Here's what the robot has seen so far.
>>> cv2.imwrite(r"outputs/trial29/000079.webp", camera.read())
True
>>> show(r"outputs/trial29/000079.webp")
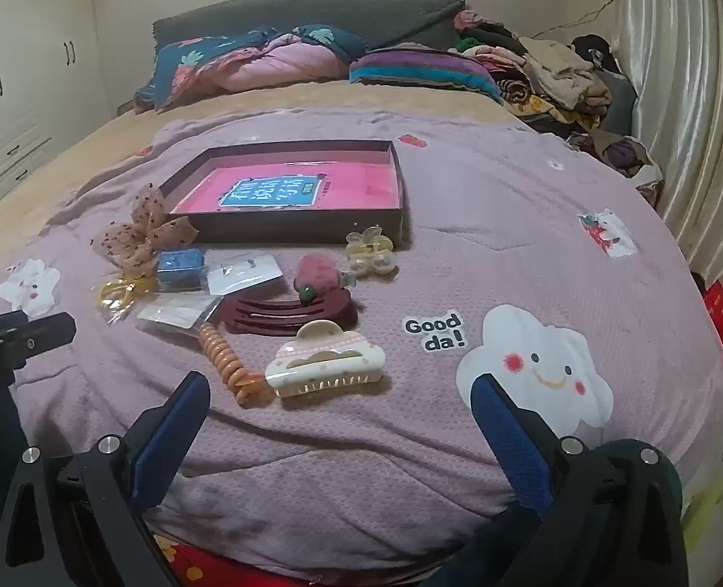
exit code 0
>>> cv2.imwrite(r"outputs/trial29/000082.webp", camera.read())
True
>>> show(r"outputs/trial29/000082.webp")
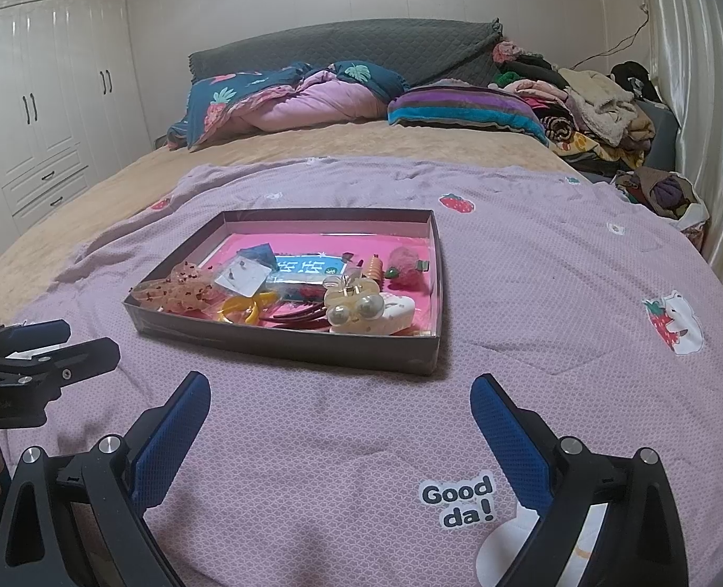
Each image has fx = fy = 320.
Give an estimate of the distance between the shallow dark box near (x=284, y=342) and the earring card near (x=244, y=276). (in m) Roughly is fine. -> 0.10
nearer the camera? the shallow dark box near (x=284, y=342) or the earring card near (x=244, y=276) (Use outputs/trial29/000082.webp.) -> shallow dark box
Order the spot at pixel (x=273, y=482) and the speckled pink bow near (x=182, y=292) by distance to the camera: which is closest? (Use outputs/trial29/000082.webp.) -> spot at pixel (x=273, y=482)
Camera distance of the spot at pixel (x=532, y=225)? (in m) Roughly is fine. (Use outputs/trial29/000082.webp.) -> 0.41
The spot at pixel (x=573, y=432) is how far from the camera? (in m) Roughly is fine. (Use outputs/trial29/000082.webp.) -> 0.18
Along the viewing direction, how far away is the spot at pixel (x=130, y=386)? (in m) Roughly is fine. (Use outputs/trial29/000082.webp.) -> 0.23
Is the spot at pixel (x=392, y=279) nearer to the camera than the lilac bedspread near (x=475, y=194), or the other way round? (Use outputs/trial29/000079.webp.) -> spot at pixel (x=392, y=279)
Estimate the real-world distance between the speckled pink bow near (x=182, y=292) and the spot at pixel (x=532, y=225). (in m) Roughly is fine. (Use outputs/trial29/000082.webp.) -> 0.45
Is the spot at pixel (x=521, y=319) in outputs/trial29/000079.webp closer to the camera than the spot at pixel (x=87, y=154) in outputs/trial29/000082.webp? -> Yes.
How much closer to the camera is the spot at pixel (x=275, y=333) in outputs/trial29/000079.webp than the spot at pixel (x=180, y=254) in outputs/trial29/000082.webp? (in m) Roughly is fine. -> 0.12
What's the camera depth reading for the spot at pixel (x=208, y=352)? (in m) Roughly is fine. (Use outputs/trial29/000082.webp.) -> 0.26
